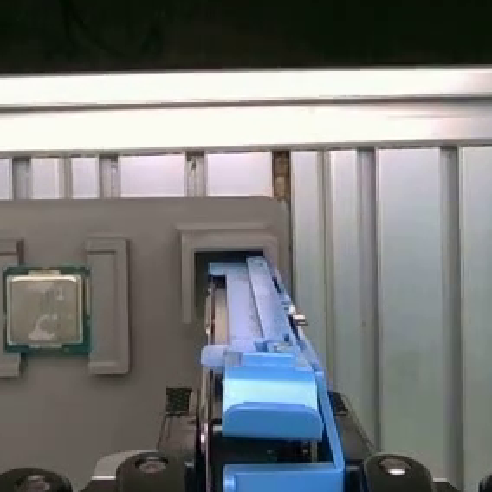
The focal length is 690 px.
Input: If the camera image is displayed rotated a half-turn, which side, right or left, would the processor chip at x=45, y=309 be on relative to the disk?
Output: right
Input: To line the processor chip at x=45, y=309 up horizontally with the disk in the image, which way should it not slide, right or left?
Output: left
Input: Does the disk fail to be nearer the camera than the processor chip at x=45, y=309?
Output: no
